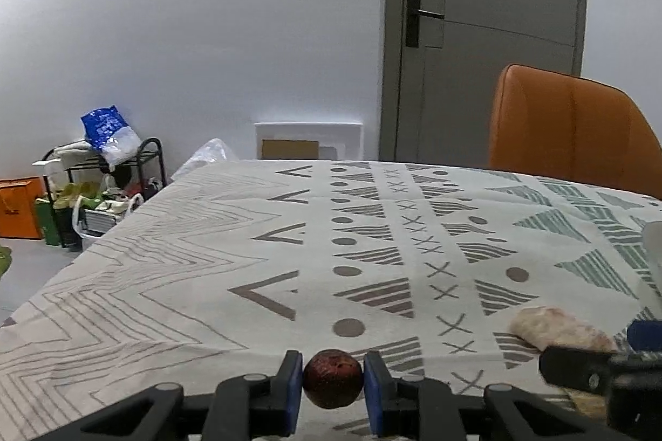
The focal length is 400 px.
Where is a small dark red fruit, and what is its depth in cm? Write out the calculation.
Position in the image: (331, 376)
Edge pixels: (332, 349), (332, 408)
Size in the image = 408 − 349 = 59 px
Physical size ≈ 2.0 cm
Distance from the camera = focal length × physical size ÷ size in the image = 400 × 2.0 ÷ 59 = 13.6 cm
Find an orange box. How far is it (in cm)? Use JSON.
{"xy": [10, 198], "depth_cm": 167.5}
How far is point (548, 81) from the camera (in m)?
0.676
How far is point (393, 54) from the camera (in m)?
1.448
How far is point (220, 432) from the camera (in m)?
0.074
